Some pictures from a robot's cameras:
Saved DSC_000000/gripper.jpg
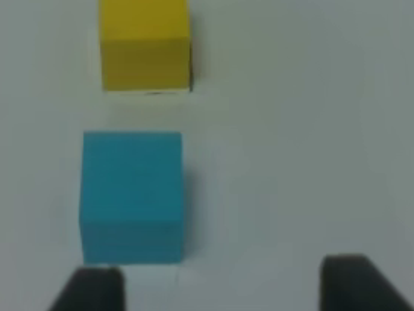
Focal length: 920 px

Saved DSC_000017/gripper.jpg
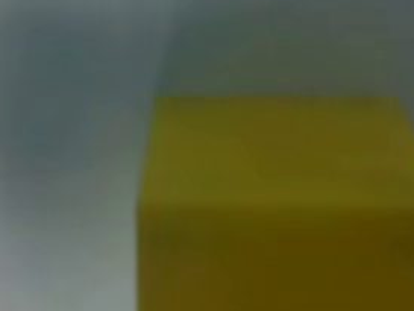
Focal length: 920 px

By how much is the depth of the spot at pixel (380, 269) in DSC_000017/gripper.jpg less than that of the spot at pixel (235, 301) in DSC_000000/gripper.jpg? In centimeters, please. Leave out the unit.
26.2
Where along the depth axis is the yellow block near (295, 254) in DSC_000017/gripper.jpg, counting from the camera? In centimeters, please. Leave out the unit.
11.6
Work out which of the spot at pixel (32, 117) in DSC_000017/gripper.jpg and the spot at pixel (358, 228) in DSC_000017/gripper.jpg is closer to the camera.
spot at pixel (358, 228) in DSC_000017/gripper.jpg
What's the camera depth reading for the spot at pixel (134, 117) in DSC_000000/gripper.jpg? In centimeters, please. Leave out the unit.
42.3
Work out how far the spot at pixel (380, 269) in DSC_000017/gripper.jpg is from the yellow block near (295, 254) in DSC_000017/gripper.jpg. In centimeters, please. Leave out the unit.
1.1
